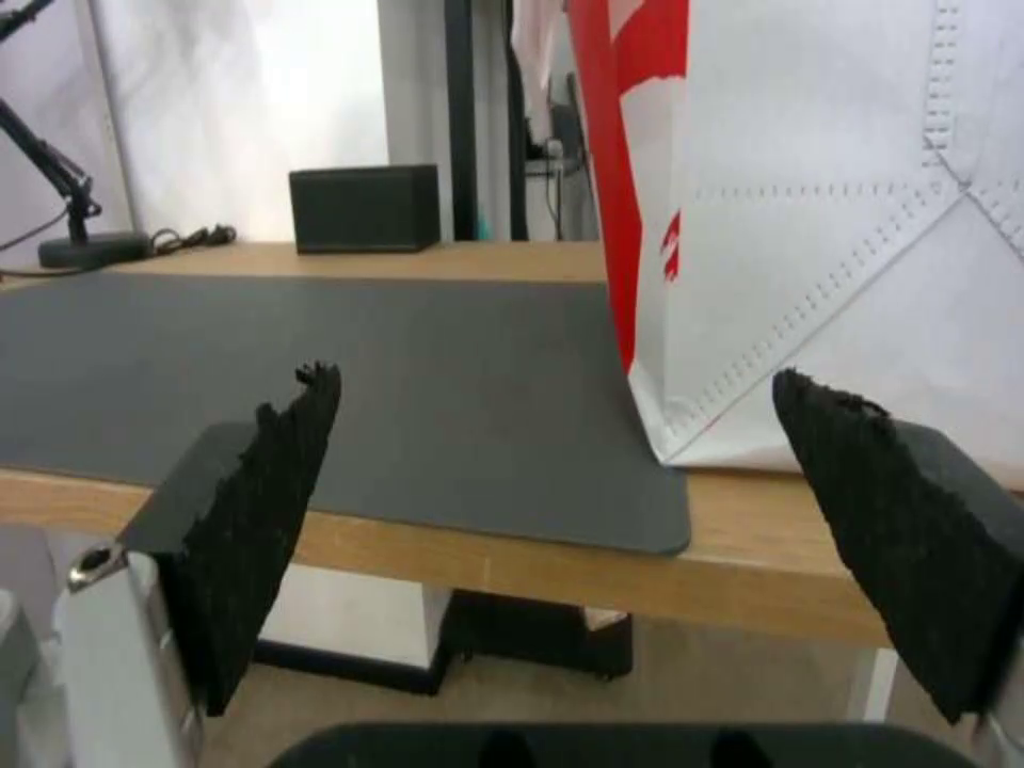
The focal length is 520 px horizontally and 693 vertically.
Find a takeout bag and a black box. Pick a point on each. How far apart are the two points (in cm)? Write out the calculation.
Takeout bag: at (809, 161), depth ≈ 20.7 cm
Black box: at (347, 209), depth ≈ 78.2 cm
Difference in the image plane ≈ 39.5 cm
Depth difference = 78.2 − 20.7 = 57.5 cm
Distance = √(difference in the image plane² + depth difference²) = √(39.5² + 57.5²) = 69.8 cm
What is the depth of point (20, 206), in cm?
100.6
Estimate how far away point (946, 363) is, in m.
0.209
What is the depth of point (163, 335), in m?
0.499
